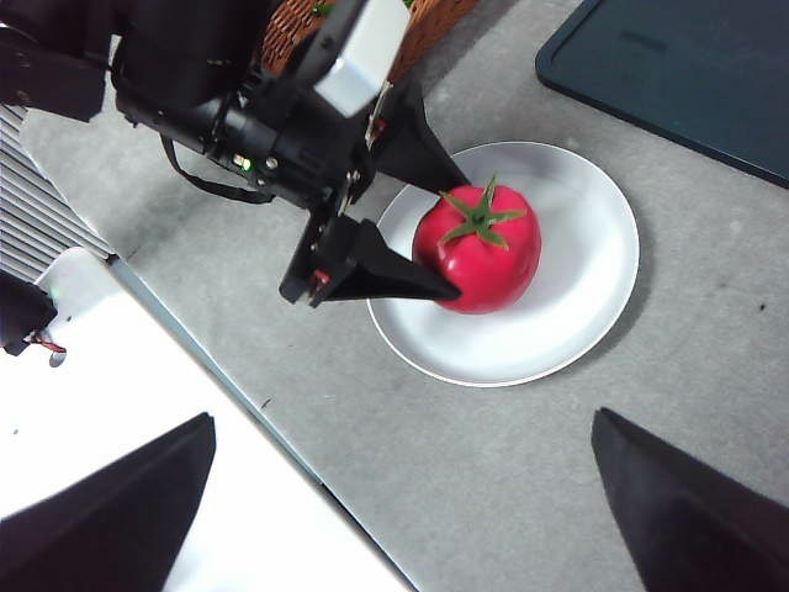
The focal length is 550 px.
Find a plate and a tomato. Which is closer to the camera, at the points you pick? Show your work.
Plate: at (580, 310), depth: about 35.7 cm
Tomato: at (481, 253), depth: about 32.0 cm
Comparison: 32.0 < 35.7
Closer to the camera: tomato
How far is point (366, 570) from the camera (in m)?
0.34
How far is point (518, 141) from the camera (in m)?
0.43
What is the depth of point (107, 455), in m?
0.44
